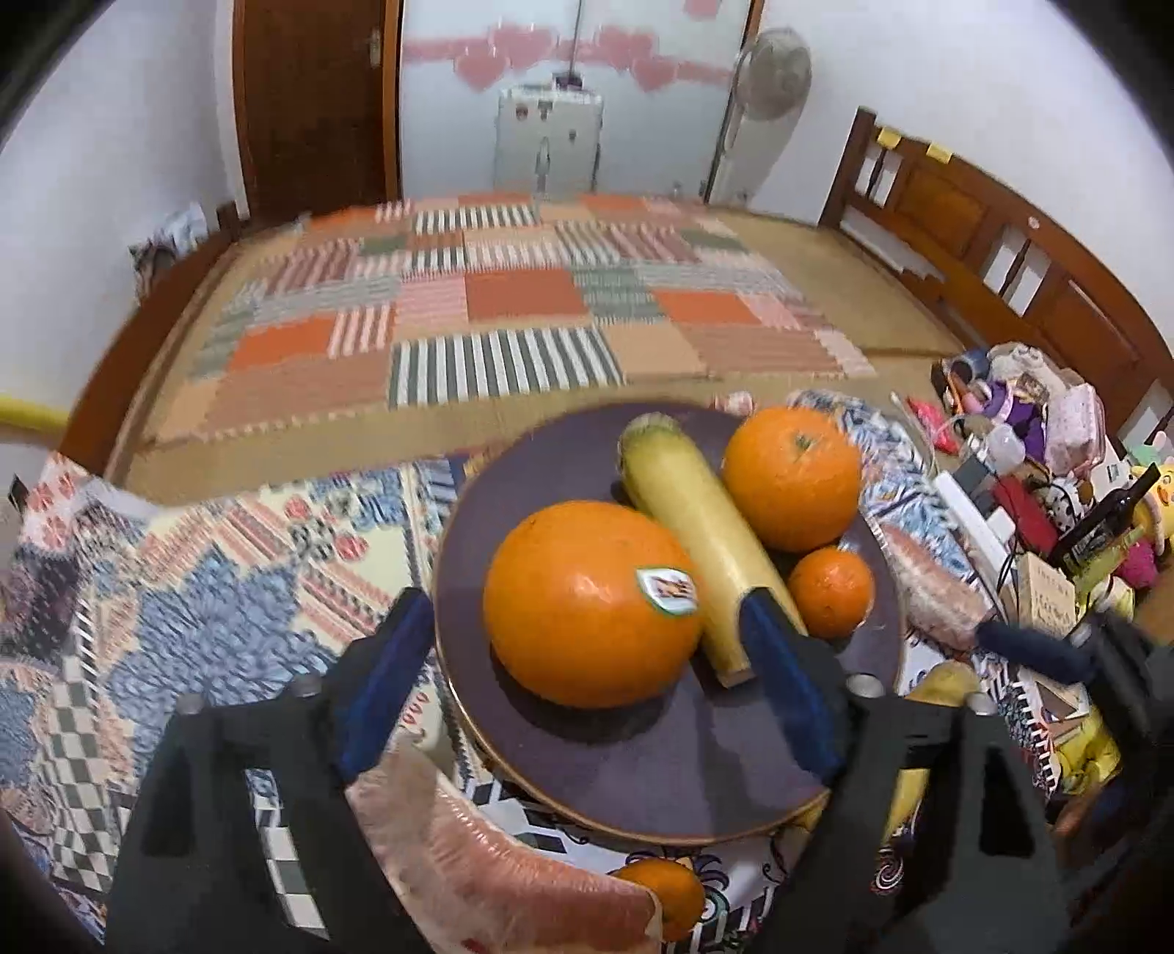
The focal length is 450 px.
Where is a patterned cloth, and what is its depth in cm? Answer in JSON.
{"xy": [323, 568], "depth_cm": 17.2}
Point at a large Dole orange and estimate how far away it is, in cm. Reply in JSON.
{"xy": [593, 617], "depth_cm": 10.6}
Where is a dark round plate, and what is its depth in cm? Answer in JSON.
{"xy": [695, 766], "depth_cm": 12.7}
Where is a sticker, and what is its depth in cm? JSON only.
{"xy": [670, 591], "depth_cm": 11.5}
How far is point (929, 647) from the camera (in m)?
0.172
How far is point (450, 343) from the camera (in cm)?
56.8
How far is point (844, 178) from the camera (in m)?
1.137
